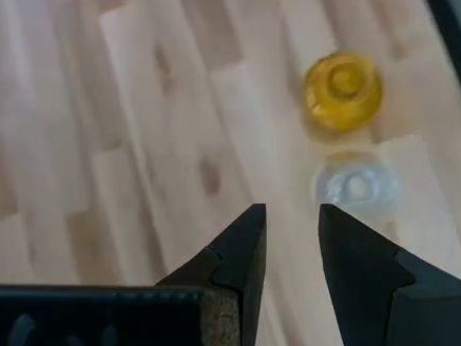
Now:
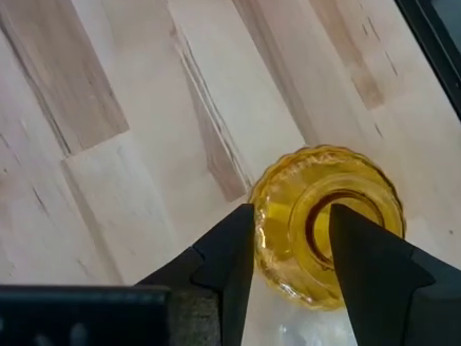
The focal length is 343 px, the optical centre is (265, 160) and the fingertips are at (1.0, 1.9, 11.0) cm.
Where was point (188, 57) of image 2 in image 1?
[285, 21]
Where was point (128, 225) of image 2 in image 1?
[239, 114]
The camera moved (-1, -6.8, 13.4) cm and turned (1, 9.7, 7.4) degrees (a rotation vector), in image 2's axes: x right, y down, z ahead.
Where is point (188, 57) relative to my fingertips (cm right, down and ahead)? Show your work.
Same point in image 1: (285, 21)
Lens distortion: small
Corrected for the turn = (285, 21) rotated by (-1, -9.7, -7.4) degrees = (209, 29)
Shift in y = 29 - 57 = -28 px
Pixels from centre = 29 - 160 = -131 px
Depth = (focal length * move down - pixels from centre * move ahead) / shift = (343 * (-6.8) - (-131) * 13.4) / (-28) = (-2332.4 - (-1755.4)) / (-28) = -577 / (-28) = 20.6 cm
Right of the camera = (x - centre x) * depth / focal length = (188 - 265) * 20.6 / 343 = -4.6 cm
Down from the camera = (y - centre y) * depth / focal length = (57 - 160) * 20.6 / 343 = -6.2 cm
From the fingertips = (right, down, depth) - fingertips = (-4.6, -6.2, 20.6) - (1.0, 1.9, 11.0) = (-5.6, -8.1, 9.6) cm
Between the fingers? no
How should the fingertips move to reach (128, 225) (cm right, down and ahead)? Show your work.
Same point in image 1: (239, 114)
Lens distortion: small
Corrected for the turn = (239, 114) rotated by (-1, -9.7, -7.4) degrees = (174, 126)
Shift in y = 126 - 225 = -99 px
Pixels from centre = 126 - 160 = -34 px
Depth = (focal length * move down - pixels from centre * move ahead) / shift = (343 * (-6.8) - (-34) * 13.4) / (-99) = (-2332.4 - (-455.6)) / (-99) = -1876.8 / (-99) = 19.0 cm
Right of the camera = (x - centre x) * depth / focal length = (128 - 265) * 19.0 / 343 = -7.6 cm
Down from the camera = (y - centre y) * depth / focal length = (225 - 160) * 19.0 / 343 = 3.6 cm
From the fingertips = (right, down, depth) - fingertips = (-7.6, 3.6, 19.0) - (1.0, 1.9, 11.0) = (-8.6, 1.7, 8.0) cm
Between the fingers? no
